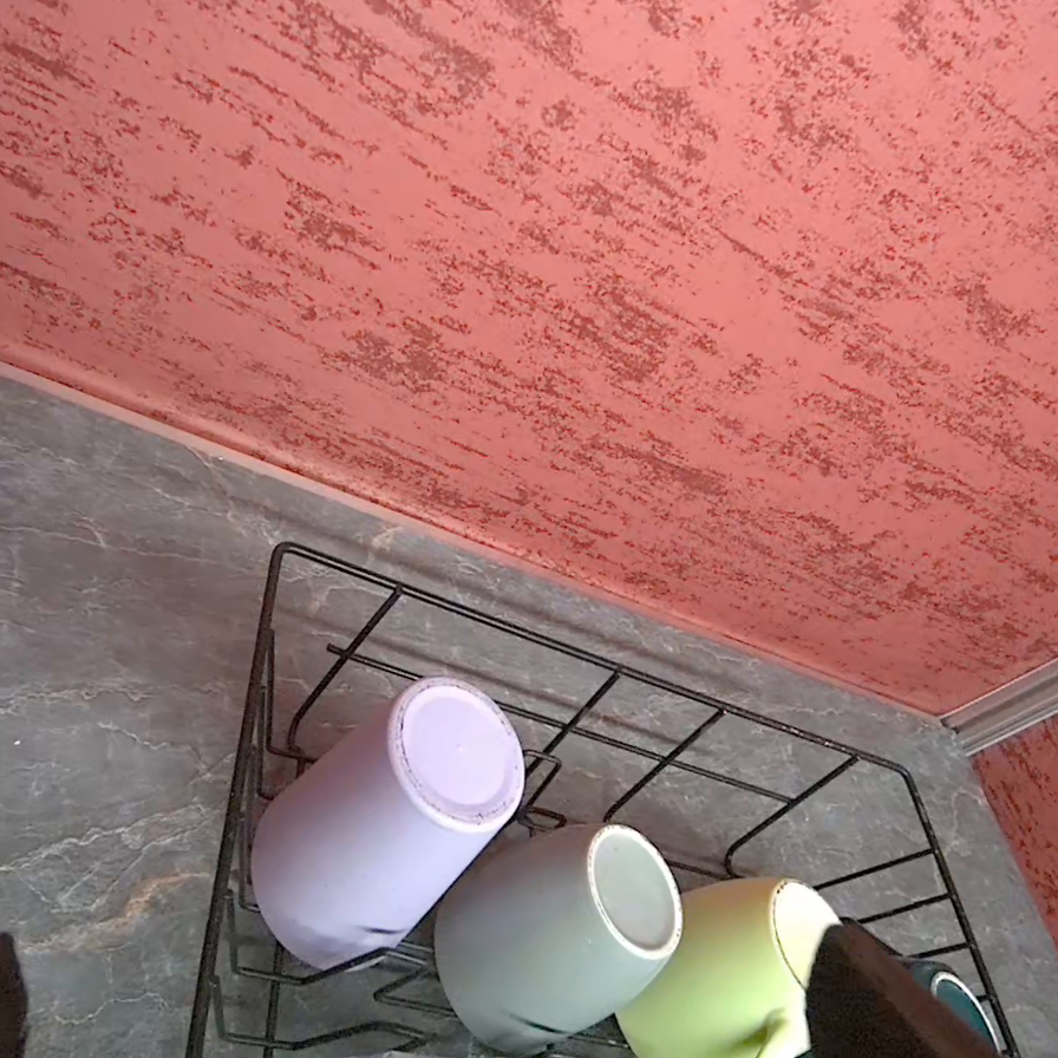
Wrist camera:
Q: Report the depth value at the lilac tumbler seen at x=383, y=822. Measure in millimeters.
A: 304 millimeters
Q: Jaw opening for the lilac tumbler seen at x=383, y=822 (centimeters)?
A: 7.0 centimeters
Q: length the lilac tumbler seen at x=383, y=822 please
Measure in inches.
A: 5.5 inches
